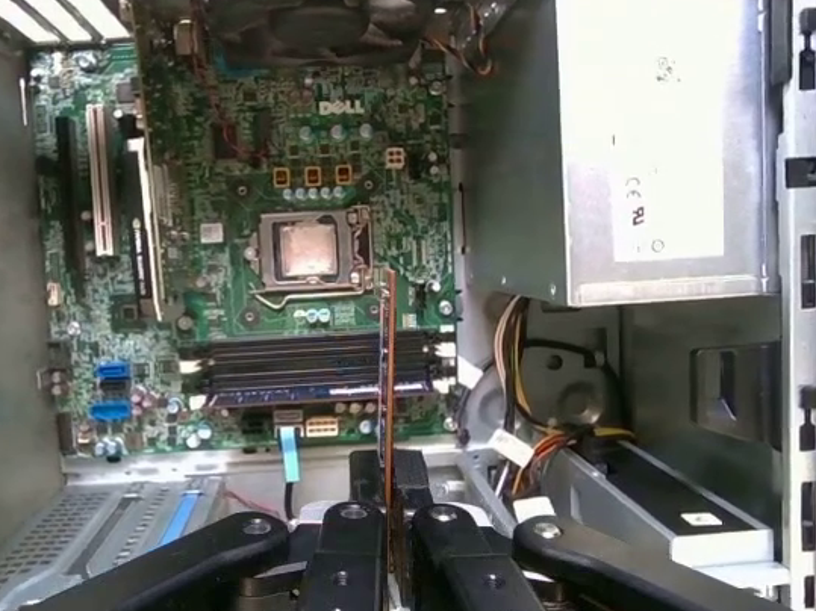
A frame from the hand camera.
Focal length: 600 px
- longest side of the processor socket at <311, 251> (centimetres): 6.7
- grip width for the processor socket at <311, 251> (centimetres): 4.6
